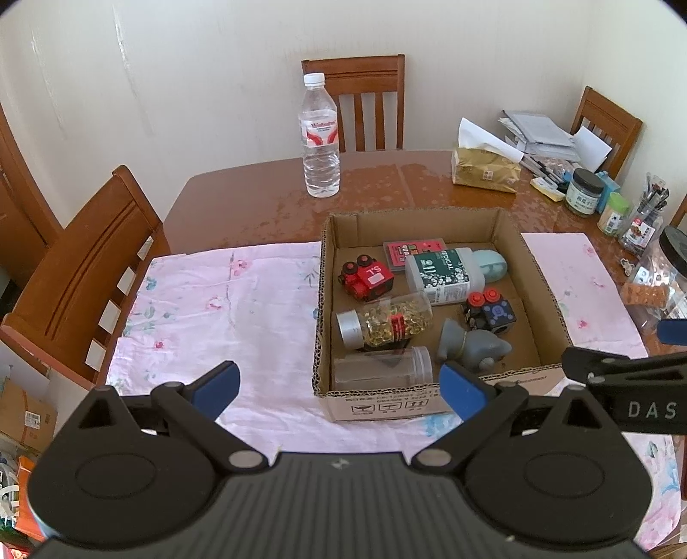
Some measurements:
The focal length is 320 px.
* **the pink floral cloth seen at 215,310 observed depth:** 41 cm
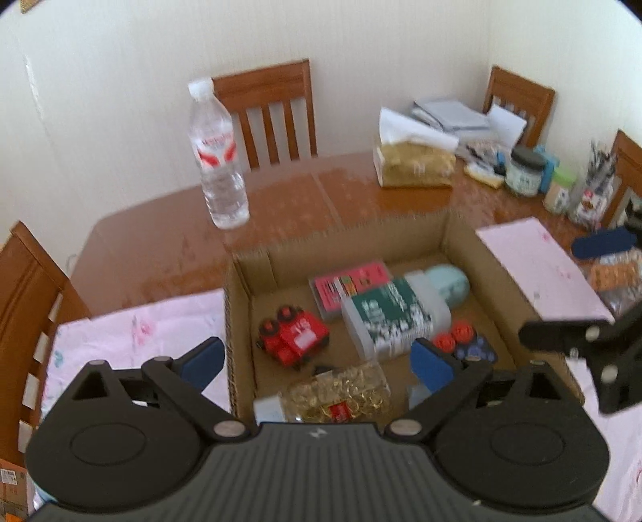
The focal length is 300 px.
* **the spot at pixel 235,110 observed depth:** 96 cm
